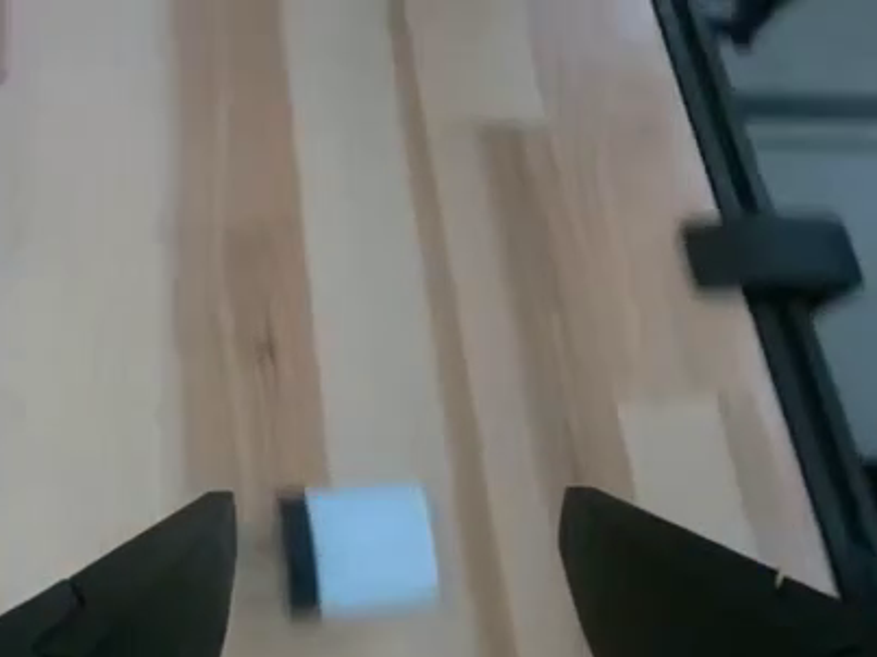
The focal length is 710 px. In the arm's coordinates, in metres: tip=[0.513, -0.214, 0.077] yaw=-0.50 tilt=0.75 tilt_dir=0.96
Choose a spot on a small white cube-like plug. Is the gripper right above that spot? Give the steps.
Small white cube-like plug: at (362, 544)
Where the gripper would land: (366, 574)
Error right in the picture ≈ -0.001 m
Error up in the picture ≈ 0.006 m
Picture right, in the arm's axes = (cos(yaw), sin(yaw)) = (cos(-0.50), sin(-0.50)) = (0.878, -0.479)
Picture up, in the arm's axes = (-sin(yaw), cos(yaw)) = (0.479, 0.878)
Move = error right · picture right + error up · picture up = -0.001 · (0.878, -0.479) + 0.006 · (0.479, 0.878) = (0.002, 0.006) m
Goal = tip + move = (0.513, -0.214) + (0.002, 0.006) = (0.515, -0.208) m
Distance to move = √(0.002² + 0.006²) = 0.006 m
Lined up (within 0.02 m)? 0.006 < 0.02, so yes
